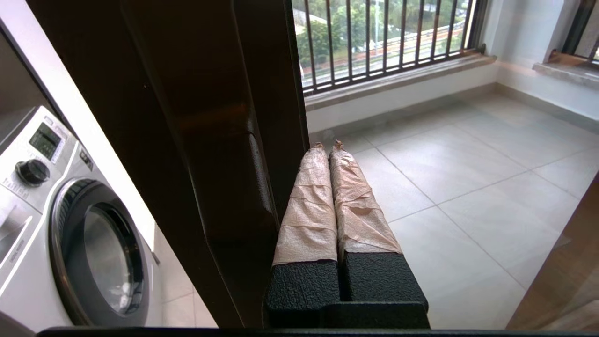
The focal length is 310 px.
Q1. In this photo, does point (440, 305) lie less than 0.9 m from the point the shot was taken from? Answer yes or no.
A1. No.

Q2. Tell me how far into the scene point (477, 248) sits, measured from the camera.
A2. Approximately 1.44 m.

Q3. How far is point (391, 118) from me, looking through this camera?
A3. Approximately 2.33 m.

